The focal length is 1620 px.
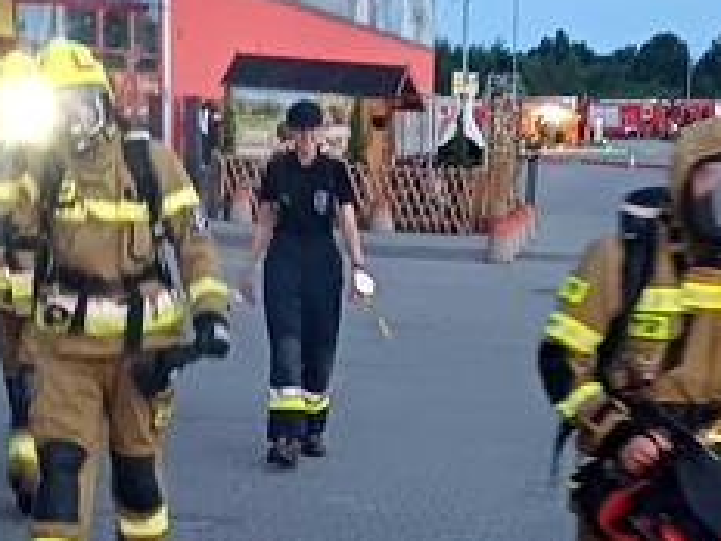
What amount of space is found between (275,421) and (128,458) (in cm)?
268

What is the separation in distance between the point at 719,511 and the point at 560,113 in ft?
228

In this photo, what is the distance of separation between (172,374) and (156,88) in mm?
24813

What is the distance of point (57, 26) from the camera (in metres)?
25.0

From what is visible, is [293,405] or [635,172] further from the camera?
[635,172]

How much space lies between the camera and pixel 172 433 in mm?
9171

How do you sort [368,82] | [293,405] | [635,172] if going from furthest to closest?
1. [635,172]
2. [368,82]
3. [293,405]

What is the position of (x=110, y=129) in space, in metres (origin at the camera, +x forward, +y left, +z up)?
(5.61, 0.85, 0.48)

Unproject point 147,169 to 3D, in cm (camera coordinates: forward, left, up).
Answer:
(560, 72, 34)

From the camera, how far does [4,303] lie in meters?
6.18

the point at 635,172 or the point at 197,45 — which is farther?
the point at 635,172

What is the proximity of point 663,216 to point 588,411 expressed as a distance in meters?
0.51

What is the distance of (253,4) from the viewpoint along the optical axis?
37.2 m

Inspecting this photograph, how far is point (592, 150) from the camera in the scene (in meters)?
74.1

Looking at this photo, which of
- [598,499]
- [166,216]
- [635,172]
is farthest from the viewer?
[635,172]

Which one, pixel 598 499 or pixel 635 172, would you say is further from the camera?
pixel 635 172

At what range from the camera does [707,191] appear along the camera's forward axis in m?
3.79

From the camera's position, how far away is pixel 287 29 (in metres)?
40.7

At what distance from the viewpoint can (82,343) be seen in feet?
17.9

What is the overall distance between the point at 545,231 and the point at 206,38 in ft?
33.7

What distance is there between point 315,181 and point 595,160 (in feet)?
179

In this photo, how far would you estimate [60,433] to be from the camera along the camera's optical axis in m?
5.44

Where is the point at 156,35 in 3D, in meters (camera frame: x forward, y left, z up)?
(30.18, 3.70, 4.25)
